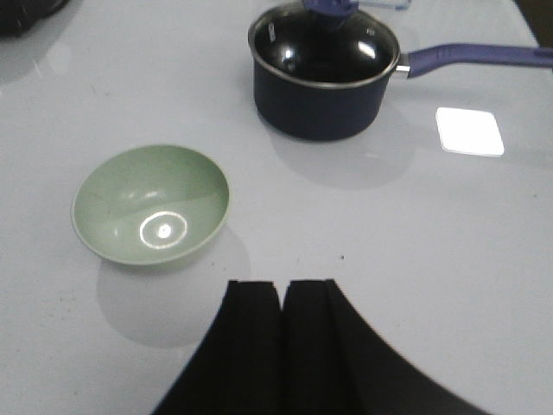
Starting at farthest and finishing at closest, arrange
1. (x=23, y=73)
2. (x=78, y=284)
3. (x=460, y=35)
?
1. (x=460, y=35)
2. (x=23, y=73)
3. (x=78, y=284)

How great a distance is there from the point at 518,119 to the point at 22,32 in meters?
0.678

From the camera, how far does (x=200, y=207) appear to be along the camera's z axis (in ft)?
1.442

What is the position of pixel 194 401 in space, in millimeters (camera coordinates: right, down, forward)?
(-13, 34, 72)

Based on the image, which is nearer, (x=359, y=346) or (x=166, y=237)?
(x=359, y=346)

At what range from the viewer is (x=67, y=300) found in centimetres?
37.0

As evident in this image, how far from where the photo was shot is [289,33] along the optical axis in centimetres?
47.6

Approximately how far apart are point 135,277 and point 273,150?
8.23 inches

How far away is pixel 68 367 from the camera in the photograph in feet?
1.107

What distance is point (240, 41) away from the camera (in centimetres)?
62.5

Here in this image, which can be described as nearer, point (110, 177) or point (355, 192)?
point (110, 177)

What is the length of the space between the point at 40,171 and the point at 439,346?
428 millimetres

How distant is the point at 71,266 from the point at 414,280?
31.7 cm

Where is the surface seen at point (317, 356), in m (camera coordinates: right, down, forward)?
(0.009, 0.032, 0.085)

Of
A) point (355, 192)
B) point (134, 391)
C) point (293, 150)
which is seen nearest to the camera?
point (134, 391)

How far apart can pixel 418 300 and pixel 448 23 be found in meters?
0.500

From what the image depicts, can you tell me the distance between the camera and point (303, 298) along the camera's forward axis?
10.5 cm

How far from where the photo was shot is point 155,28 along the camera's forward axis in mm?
633

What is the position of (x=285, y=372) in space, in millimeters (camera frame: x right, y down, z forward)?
(2, 34, 82)

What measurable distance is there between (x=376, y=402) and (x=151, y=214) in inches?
15.27

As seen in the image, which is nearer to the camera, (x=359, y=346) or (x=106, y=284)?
(x=359, y=346)

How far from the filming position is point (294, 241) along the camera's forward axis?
16.51 inches

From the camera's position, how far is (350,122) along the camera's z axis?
48.4 centimetres
